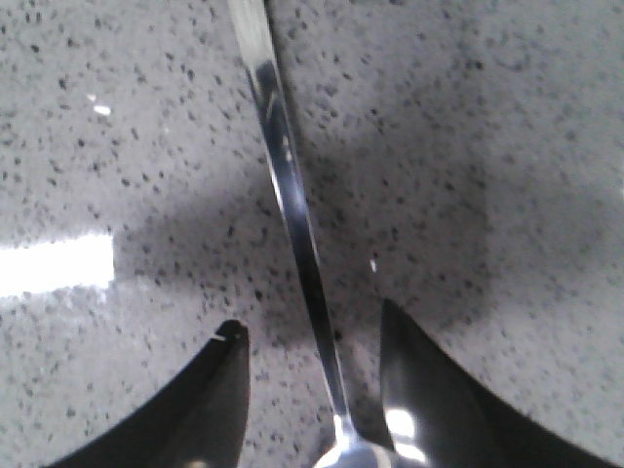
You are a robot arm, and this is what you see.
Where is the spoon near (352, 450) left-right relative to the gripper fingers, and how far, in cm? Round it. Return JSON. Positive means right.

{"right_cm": 1}

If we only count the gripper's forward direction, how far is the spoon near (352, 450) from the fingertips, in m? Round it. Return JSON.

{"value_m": 0.02}

